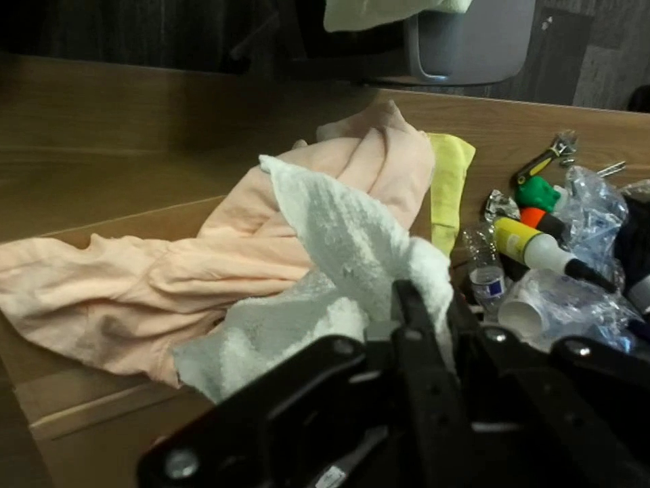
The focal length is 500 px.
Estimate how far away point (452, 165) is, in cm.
84.8
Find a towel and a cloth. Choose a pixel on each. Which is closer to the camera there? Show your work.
Towel: pixel (452, 150), depth ≈ 84.9 cm
Cloth: pixel (112, 300), depth ≈ 44.0 cm
Comparison: 44.0 < 84.9
Closer: cloth
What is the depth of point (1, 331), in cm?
44.2
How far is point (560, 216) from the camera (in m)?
0.951
